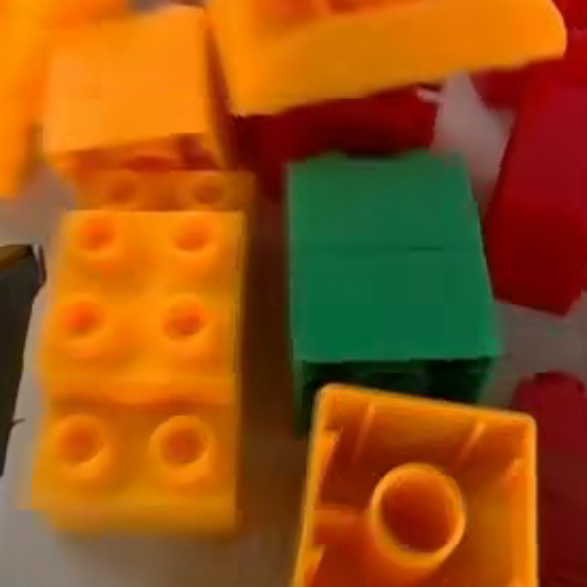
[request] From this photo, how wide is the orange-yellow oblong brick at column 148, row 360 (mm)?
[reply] 29 millimetres.
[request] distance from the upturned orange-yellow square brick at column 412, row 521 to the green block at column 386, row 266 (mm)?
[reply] 38 millimetres.
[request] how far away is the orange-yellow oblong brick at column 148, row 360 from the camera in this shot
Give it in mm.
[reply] 120 millimetres.
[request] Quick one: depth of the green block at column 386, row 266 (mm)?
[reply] 128 millimetres.
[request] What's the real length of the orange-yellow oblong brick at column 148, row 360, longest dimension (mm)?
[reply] 47 millimetres.
